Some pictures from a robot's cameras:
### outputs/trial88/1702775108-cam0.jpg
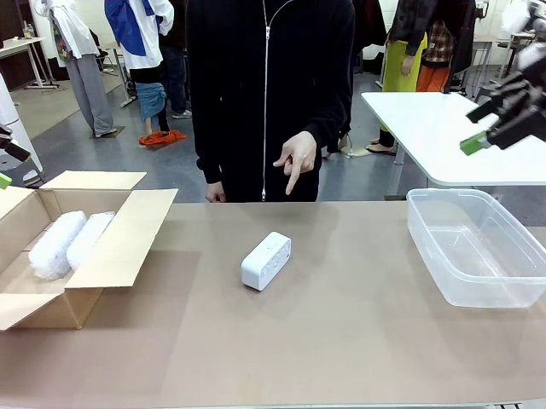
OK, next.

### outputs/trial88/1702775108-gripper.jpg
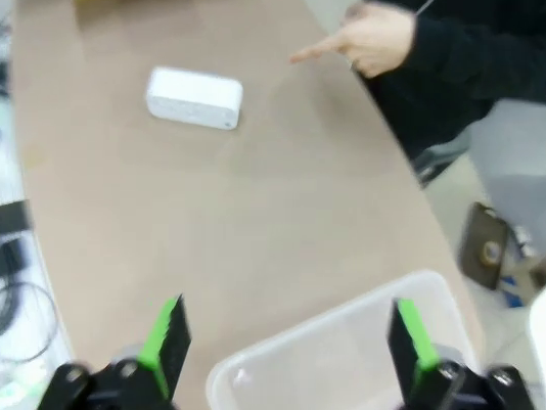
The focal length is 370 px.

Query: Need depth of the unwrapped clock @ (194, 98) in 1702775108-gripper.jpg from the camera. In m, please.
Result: 0.496 meters.
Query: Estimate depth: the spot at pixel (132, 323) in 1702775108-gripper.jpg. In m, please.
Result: 0.464 meters.
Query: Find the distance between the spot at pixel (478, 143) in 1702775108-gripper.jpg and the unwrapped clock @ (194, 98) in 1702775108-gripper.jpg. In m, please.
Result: 1.877 meters.
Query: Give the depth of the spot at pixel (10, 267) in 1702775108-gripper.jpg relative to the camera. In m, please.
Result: 0.555 meters.
